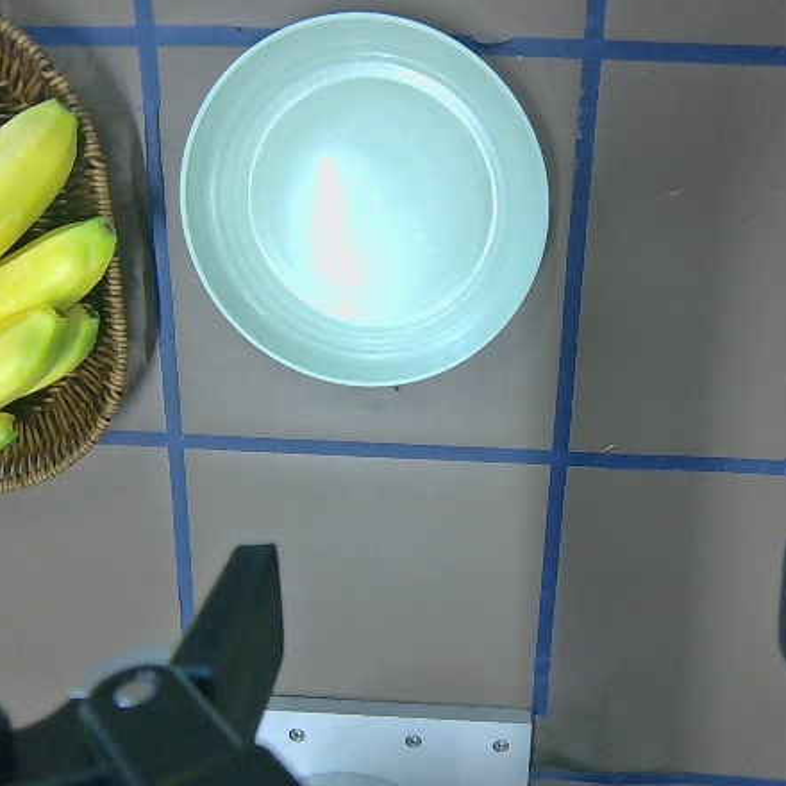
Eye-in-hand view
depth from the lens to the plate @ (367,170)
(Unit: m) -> Approx. 0.456 m.
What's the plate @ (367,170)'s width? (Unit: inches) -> Approx. 7.7 in.
